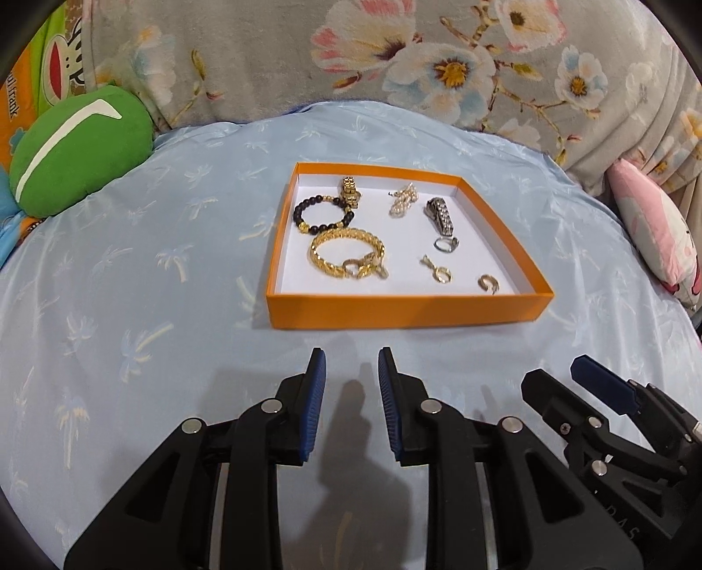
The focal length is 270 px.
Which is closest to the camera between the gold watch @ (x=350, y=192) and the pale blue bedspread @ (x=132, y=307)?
pale blue bedspread
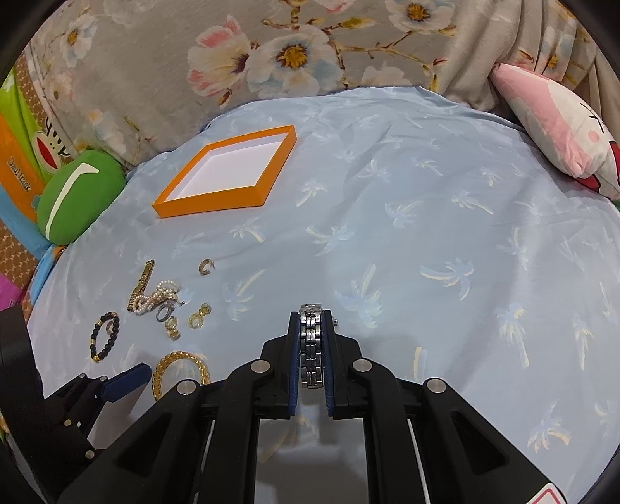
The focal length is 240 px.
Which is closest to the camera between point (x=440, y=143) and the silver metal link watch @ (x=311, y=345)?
silver metal link watch @ (x=311, y=345)
